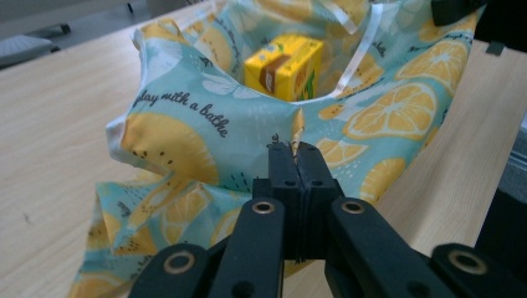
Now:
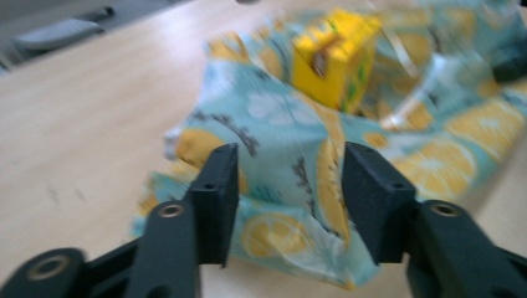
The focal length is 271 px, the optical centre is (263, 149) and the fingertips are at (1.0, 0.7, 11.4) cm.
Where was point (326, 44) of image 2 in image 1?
[273, 61]
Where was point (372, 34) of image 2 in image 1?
[315, 51]
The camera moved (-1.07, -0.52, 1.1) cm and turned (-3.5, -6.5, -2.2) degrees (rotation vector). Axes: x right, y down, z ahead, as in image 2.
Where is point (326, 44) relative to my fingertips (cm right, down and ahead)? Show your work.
In image 1: (273, 61)
Lens distortion: small
With the camera's turn undone = (273, 61) rotated by (3.5, 6.5, 2.2) degrees = (308, 42)
Disparity in x = 308 - 326 = -18 px
Pixels from centre = 308 - 263 = 45 px
Depth = (focal length × move right - pixels from centre × move ahead) / disparity = (271 × (-1.07) - 45 × 1.1) / (-18) = (-289.97 - 49.5) / (-18) = -339.47 / (-18) = 18.9 cm
Right of the camera = (x - centre x) × depth / focal length = (326 - 263) × 18.9 / 271 = 4.4 cm
Down from the camera = (y - centre y) × depth / focal length = (44 - 149) × 18.9 / 271 = -7.3 cm
Offset = (right, down, depth) - fingertips = (4.4, -7.3, 18.9) - (1.0, 0.7, 11.4) = (3.4, -8.0, 7.5) cm
Between the fingers? no
